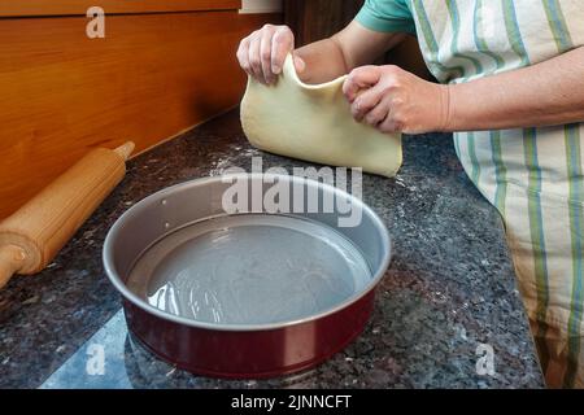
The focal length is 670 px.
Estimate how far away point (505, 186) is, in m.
0.856
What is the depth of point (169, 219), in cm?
74.8
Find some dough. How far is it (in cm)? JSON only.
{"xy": [314, 125], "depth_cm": 89.7}
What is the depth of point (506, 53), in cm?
81.7
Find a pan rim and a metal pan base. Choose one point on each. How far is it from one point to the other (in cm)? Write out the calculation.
Pan rim: pixel (261, 326), depth ≈ 54.6 cm
Metal pan base: pixel (251, 271), depth ≈ 69.6 cm
Gap in the image plane ≈ 3.5 cm
Depth gap = 69.6 - 54.6 = 15.0 cm
Straight-line distance = √(gap in the image plane² + depth gap²) = √(3.5² + 15.0²) = 15.4 cm
